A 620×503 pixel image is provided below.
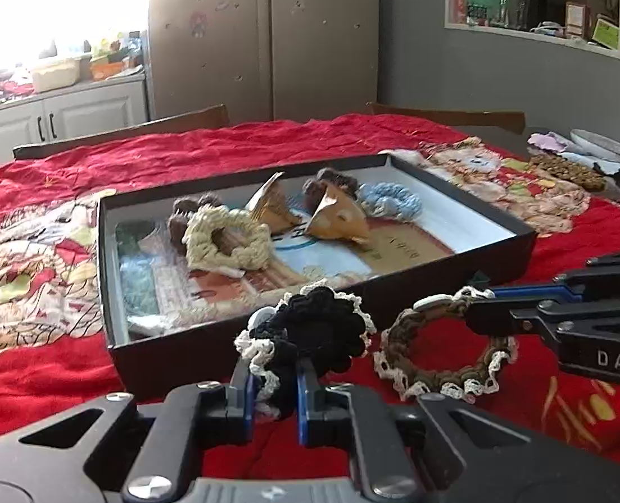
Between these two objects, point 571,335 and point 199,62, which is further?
point 199,62

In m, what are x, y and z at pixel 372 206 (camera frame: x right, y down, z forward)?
(0.058, -0.042, 0.387)

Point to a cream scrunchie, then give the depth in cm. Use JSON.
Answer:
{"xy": [225, 241], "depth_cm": 31.0}

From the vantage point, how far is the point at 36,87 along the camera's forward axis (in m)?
1.476

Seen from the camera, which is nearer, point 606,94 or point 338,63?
point 606,94

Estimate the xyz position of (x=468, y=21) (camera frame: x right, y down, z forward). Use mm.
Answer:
(557, -789, 1207)

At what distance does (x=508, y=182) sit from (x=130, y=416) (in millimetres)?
558

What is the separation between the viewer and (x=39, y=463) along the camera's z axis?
0.056 metres

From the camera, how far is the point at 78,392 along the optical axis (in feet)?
0.666

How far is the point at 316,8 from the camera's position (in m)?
1.413

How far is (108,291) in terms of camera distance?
25.2 centimetres

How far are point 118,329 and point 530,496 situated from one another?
0.771ft

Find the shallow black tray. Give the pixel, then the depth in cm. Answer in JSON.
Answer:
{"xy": [458, 259], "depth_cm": 26.9}

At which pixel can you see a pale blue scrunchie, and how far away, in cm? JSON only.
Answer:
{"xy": [388, 198], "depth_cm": 38.3}

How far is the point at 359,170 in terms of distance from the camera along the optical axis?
46.4cm

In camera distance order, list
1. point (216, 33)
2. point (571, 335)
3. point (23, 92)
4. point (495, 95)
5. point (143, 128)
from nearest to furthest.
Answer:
point (571, 335)
point (143, 128)
point (495, 95)
point (216, 33)
point (23, 92)

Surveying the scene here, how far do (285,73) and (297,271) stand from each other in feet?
4.496

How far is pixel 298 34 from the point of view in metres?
1.441

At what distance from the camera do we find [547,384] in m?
0.218

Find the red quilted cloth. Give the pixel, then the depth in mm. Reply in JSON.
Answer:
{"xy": [15, 403], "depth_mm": 186}

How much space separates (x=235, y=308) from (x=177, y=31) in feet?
4.402
